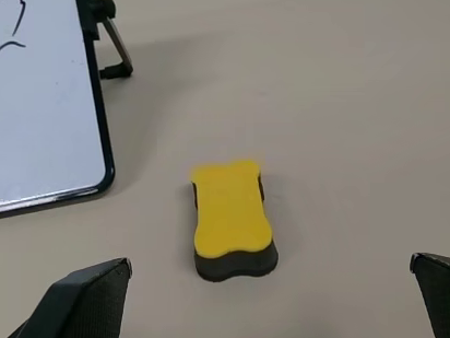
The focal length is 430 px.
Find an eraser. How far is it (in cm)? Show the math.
Position in the image: (231, 219)
Opposite edges: (196, 225), (266, 216)
Apparent size = sqrt((266 - 196)^2 + (225 - 216)^2) = 71 px
Actual size ≈ 3.1 cm
Distance from the camera = focal length * actual size / apparent size = 430 * 3.1 / 71 = 18.8 cm
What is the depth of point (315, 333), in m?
0.162
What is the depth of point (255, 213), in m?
0.188
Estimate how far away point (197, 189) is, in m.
0.202
